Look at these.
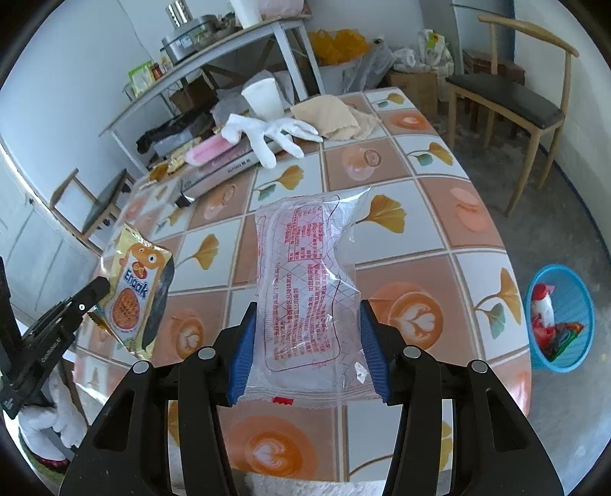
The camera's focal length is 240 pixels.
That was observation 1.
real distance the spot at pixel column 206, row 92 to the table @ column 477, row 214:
215.2 cm
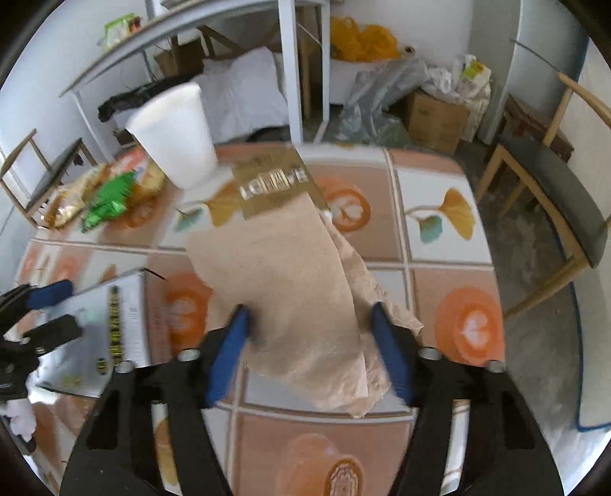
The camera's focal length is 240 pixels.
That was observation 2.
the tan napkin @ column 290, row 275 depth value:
10.3 cm
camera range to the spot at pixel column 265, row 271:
10.4 cm
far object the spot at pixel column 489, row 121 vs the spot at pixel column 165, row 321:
the spot at pixel column 489, row 121
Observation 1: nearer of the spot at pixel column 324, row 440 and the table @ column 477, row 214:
the spot at pixel column 324, row 440
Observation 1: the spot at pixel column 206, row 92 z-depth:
152.0 cm
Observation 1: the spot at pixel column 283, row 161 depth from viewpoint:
29.6 cm
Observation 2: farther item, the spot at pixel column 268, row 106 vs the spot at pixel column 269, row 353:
the spot at pixel column 268, row 106
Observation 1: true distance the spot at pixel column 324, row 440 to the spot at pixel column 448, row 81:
92.0 cm
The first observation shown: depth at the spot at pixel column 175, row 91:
128.3 cm
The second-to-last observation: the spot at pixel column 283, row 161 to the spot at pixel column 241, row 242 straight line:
13.1 cm
